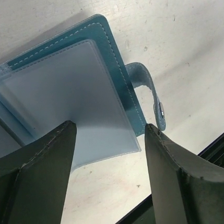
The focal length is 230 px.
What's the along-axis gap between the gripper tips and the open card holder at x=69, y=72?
In the pointing direction, the distance still to close between the jaws and the open card holder at x=69, y=72 is 1.7 cm.
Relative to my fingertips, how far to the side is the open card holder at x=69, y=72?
Compared with the fingertips, the open card holder at x=69, y=72 sits off to the side by 2.3 cm left.
